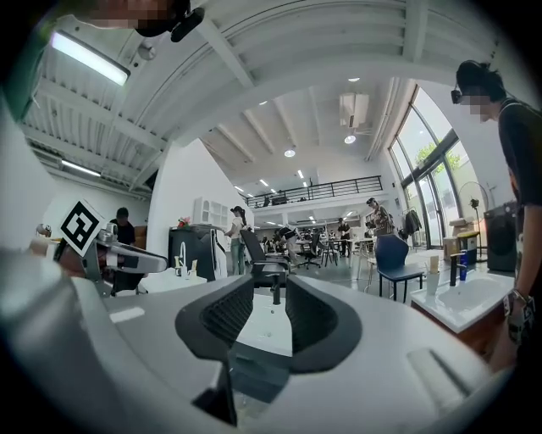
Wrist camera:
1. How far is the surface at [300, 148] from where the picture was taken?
roughly 6.554 m
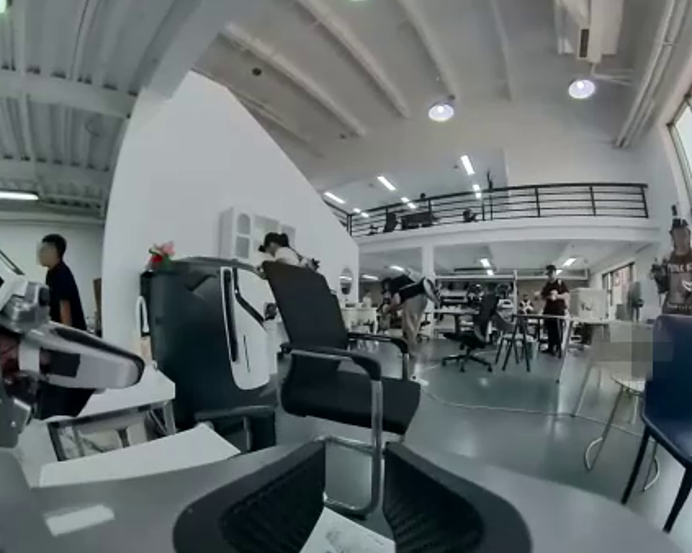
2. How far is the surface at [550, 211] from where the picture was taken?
roughly 4.330 m
